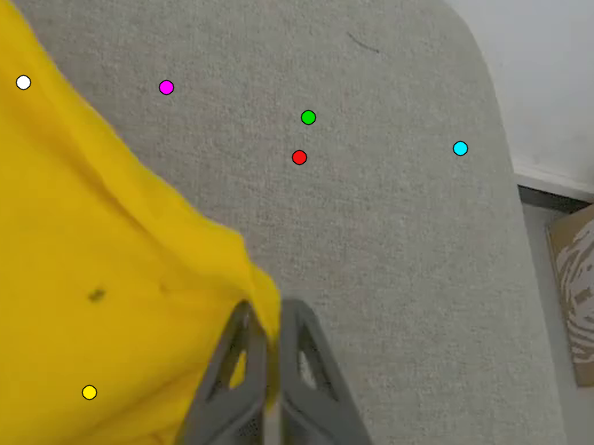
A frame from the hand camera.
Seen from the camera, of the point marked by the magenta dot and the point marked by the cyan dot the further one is the point marked by the cyan dot.
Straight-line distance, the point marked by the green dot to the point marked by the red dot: 0.024m.
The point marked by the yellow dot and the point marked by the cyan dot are 0.238m apart.
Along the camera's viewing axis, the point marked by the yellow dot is 0.145m out.
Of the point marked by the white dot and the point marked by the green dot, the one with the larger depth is the point marked by the green dot.
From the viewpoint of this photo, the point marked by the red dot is 0.250m away.
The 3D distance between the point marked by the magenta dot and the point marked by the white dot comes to 0.073m.
